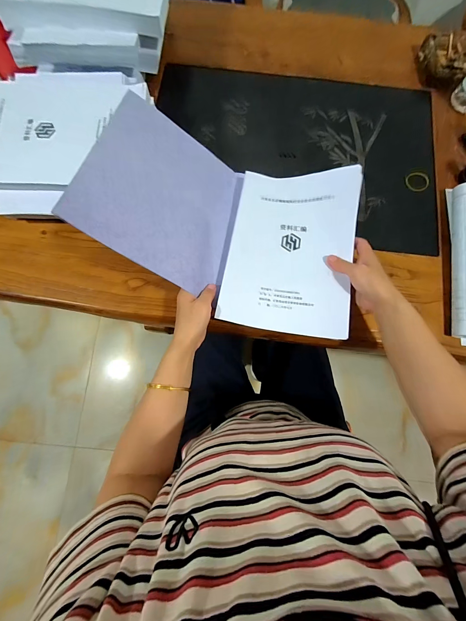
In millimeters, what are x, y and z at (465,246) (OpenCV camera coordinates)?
(417, -116, 480)

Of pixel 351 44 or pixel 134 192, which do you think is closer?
pixel 134 192

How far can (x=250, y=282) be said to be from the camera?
18.05 inches

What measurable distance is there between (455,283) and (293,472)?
1.505 ft

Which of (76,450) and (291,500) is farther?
(76,450)

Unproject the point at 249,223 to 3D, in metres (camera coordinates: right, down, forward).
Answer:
(0.030, -0.158, 0.487)

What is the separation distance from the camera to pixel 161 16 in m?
0.482

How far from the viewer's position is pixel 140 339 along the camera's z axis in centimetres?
117.7

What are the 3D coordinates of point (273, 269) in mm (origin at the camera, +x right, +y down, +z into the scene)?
(71, -71, 465)

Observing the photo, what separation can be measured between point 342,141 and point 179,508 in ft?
2.310

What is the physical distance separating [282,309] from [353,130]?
1.477 feet

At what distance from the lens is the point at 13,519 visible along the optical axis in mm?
1099

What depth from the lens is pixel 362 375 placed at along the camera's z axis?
1.187m

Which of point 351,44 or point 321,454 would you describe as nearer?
point 321,454

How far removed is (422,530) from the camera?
190 millimetres

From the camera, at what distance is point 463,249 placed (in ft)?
1.578

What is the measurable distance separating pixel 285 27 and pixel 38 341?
4.474 feet

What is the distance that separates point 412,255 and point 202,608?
0.582 metres

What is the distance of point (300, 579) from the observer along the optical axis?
0.554 feet

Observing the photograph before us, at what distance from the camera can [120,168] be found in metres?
0.400

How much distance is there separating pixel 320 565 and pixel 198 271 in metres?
0.375

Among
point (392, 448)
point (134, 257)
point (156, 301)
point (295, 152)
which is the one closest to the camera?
point (134, 257)

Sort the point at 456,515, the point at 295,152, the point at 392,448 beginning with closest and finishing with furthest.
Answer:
the point at 456,515 → the point at 295,152 → the point at 392,448
